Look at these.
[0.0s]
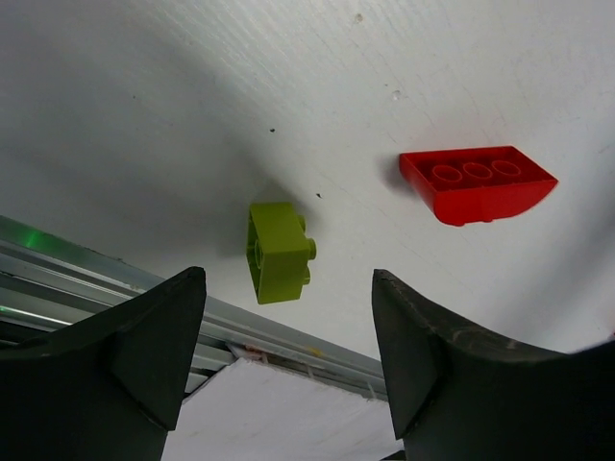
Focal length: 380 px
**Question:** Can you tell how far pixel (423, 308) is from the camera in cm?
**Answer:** 10.0 centimeters or so.

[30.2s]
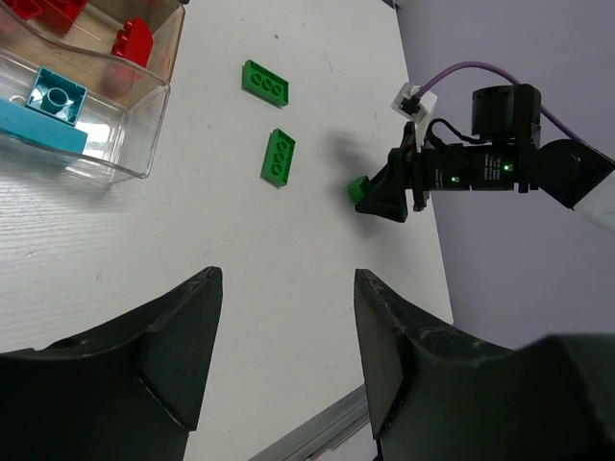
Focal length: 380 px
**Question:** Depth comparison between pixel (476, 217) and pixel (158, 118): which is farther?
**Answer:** pixel (476, 217)

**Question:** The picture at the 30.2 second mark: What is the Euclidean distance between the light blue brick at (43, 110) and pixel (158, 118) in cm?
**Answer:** My estimate is 7.7 centimeters.

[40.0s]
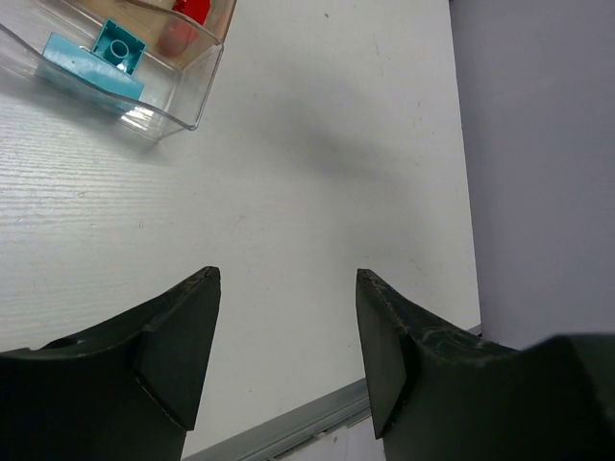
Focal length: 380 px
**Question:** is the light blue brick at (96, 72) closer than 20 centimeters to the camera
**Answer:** No

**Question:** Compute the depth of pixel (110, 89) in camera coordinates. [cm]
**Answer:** Looks like 27.1 centimeters.

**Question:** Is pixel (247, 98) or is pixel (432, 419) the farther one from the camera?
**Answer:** Probably pixel (247, 98).

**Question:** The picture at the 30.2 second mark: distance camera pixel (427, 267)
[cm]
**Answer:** Roughly 71.0 centimeters.

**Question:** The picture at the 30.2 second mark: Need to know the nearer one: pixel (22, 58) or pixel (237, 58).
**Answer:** The closer one is pixel (22, 58).

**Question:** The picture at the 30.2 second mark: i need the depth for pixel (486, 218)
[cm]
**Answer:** Close to 76.0 centimeters.

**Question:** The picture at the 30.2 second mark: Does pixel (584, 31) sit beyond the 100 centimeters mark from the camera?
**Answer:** No

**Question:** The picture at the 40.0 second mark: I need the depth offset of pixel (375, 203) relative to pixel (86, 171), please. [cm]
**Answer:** Approximately 24.7 centimeters.

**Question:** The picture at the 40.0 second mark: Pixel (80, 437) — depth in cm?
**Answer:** I'd say 6.3 centimeters.

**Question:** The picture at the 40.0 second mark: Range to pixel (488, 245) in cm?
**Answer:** Depth: 78.6 centimeters.

